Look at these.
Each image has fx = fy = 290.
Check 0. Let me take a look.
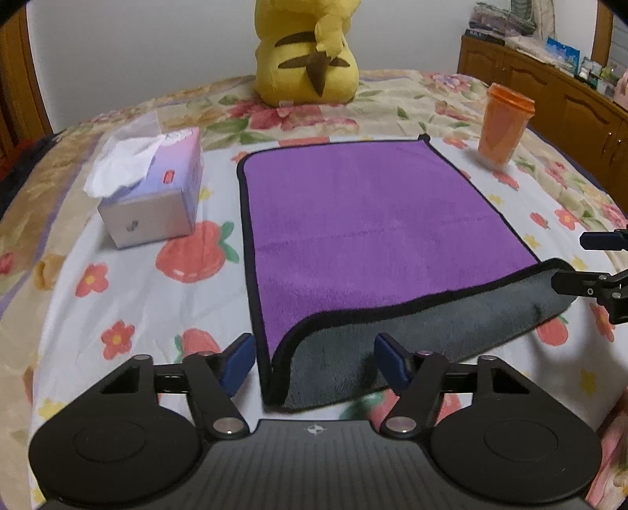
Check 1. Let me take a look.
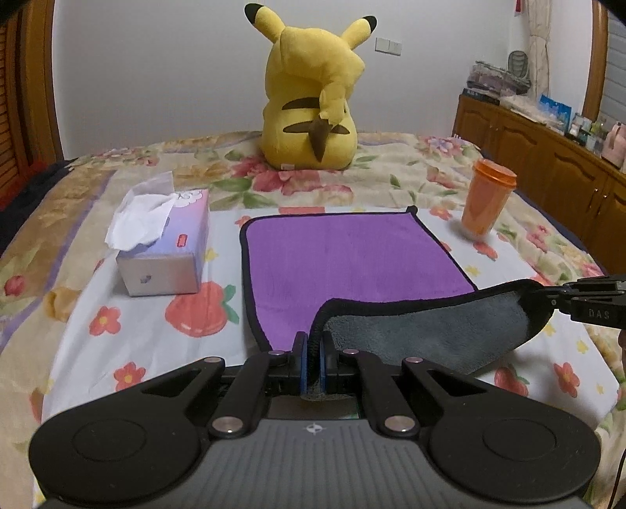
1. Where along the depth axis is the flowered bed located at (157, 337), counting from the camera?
9.9 inches
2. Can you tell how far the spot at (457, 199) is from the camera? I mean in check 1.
24.5 inches
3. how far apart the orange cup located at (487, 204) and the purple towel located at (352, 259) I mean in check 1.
10.0 inches
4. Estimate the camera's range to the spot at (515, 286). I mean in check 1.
9.2 inches
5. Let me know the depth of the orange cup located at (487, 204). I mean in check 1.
16.0 inches
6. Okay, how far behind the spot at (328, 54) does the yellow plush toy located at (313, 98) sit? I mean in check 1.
3.3 inches
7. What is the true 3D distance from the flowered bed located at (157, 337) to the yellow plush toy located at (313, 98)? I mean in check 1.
22.2 inches
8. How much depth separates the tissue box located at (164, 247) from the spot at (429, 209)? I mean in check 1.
10.1 inches
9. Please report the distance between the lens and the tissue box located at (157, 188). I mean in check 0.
8.8 inches
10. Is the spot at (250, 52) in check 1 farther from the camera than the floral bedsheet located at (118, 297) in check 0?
yes
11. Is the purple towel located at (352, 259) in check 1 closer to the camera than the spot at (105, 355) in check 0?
no
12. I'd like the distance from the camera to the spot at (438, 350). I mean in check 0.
6.9 inches
